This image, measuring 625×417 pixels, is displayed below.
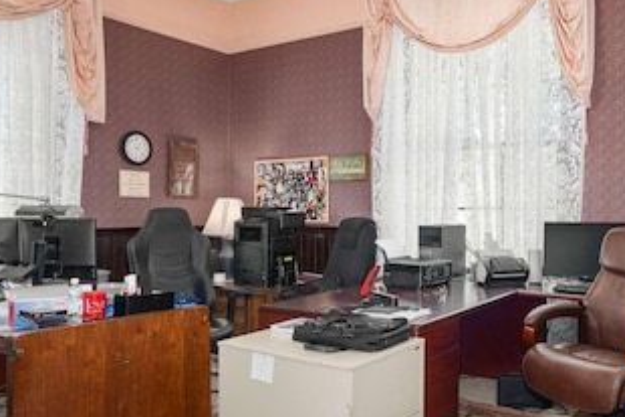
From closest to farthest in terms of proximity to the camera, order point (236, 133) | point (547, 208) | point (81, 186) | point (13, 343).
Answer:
point (13, 343)
point (547, 208)
point (81, 186)
point (236, 133)

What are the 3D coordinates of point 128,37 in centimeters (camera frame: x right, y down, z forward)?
(-148, -141, 517)

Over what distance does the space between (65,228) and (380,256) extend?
1.89 m

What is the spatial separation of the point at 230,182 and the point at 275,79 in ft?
3.65

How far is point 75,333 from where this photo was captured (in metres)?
2.58

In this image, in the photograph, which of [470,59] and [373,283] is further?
[470,59]

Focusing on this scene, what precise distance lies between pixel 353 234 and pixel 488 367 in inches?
53.5

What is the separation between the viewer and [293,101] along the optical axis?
552 cm

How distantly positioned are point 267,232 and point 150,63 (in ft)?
6.42

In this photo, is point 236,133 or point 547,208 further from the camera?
point 236,133

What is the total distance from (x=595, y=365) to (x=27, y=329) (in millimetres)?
2354

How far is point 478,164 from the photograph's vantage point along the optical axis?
14.3 ft

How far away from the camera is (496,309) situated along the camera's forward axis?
13.1 ft

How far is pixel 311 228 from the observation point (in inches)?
213

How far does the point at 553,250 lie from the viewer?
12.2 ft

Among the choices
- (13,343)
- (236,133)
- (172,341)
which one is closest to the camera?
(13,343)

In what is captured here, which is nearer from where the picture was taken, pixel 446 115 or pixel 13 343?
pixel 13 343

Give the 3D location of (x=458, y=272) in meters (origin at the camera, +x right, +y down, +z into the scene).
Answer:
(1.06, 0.47, 4.17)

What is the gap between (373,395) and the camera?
6.69ft

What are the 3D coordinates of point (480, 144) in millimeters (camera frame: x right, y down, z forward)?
(1275, -481, 4343)

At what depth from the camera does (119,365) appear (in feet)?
8.93

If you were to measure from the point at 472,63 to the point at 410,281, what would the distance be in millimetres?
1812

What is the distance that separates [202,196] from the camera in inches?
227
